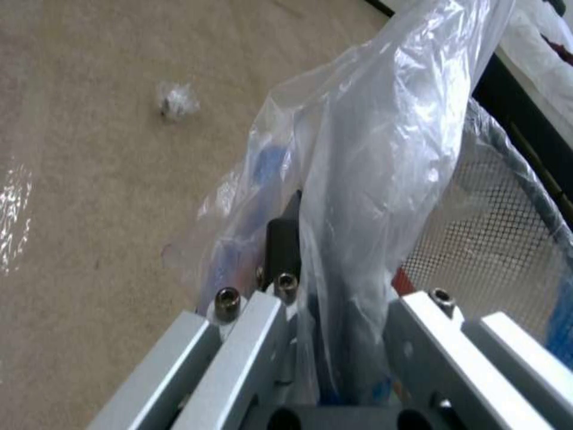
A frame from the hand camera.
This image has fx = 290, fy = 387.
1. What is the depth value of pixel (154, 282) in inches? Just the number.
20.4
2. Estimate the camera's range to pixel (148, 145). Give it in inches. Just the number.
25.4
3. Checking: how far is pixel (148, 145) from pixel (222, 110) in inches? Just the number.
9.6
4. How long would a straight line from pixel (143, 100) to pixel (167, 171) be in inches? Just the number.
6.6
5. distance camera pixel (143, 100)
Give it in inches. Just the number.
27.4
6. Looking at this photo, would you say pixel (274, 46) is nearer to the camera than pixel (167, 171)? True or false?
False
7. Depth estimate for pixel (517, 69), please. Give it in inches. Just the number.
83.8
